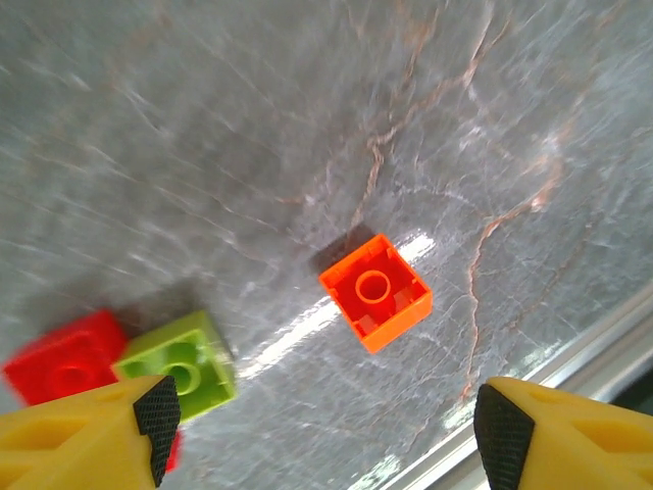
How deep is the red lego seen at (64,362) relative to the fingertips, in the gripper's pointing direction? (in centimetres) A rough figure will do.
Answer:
3
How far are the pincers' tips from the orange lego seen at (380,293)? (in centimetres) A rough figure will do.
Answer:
7
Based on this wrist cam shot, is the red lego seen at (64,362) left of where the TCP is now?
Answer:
yes
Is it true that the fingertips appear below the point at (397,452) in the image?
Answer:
no
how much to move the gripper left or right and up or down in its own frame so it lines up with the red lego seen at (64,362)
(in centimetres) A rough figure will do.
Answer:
9 left, then 2 down
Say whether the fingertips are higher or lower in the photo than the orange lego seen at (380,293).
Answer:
lower
